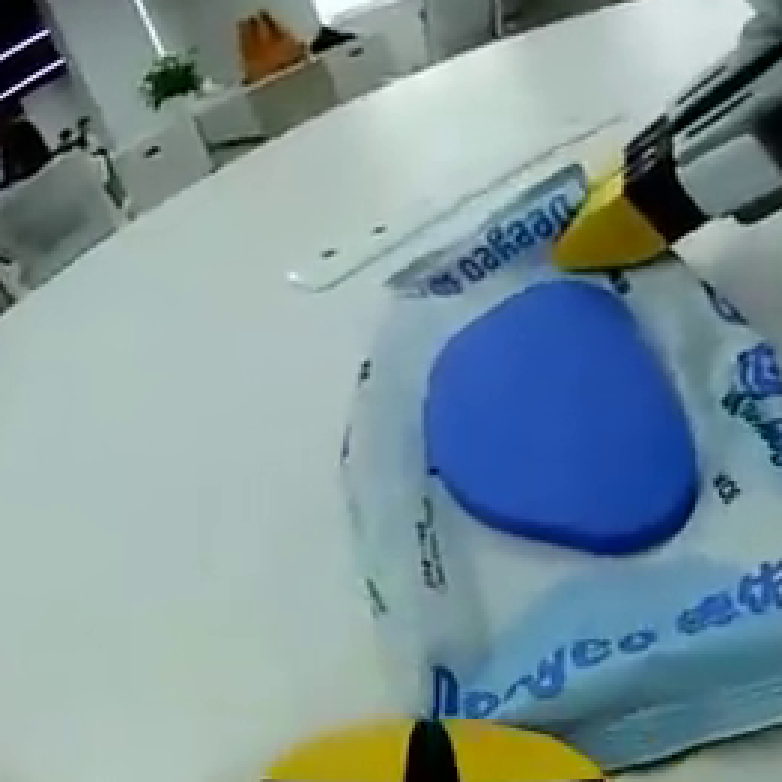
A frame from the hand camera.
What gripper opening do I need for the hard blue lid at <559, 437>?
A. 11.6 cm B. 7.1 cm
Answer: B
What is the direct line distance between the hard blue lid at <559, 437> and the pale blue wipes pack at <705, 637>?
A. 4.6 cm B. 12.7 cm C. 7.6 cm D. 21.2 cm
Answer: C
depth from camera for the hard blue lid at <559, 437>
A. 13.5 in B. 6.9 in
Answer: B
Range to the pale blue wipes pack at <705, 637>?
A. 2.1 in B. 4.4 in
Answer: B
